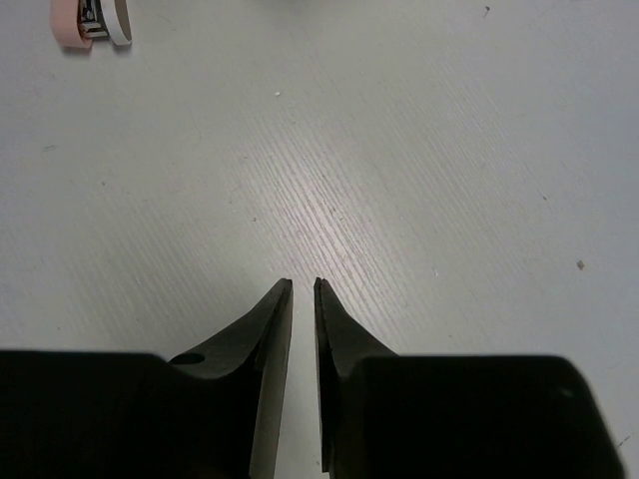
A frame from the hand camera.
Guess how far the surface at x=0, y=322 is from the lens. Use a full sentence.

The z-distance from the camera to the surface at x=0, y=322 is 9.3 inches.

Report the depth value at the surface at x=317, y=114. Use a full sentence.

Along the camera's viewing axis, the surface at x=317, y=114 is 10.8 inches out.

how far the surface at x=0, y=322 from the surface at x=36, y=138
Reply in plain English.

Straight-line distance, the surface at x=0, y=322 to the surface at x=36, y=138: 4.6 inches.

Taking 20 inches as the threshold, is the surface at x=608, y=239 beyond it from the camera? Yes or no?

no

Roughly how far is the surface at x=317, y=114 from the surface at x=579, y=101 in the actual scene? Use a full sentence.

From the surface at x=317, y=114 to the surface at x=579, y=101 it is 8.1 inches.

Say which is more distant from the camera: the surface at x=579, y=101 or the surface at x=36, y=138. Use a full sentence.

Of the surface at x=579, y=101 and the surface at x=36, y=138, the more remote from the camera is the surface at x=579, y=101.

Estimate the real-world distance between the surface at x=238, y=17 and the surface at x=619, y=338. Use a full sentence.

A straight line from the surface at x=238, y=17 to the surface at x=619, y=338 would be 14.2 inches long.

How far away from the viewer does the surface at x=619, y=338 sit? Use a full sentence.

The estimated depth of the surface at x=619, y=338 from the camera is 11.1 inches.

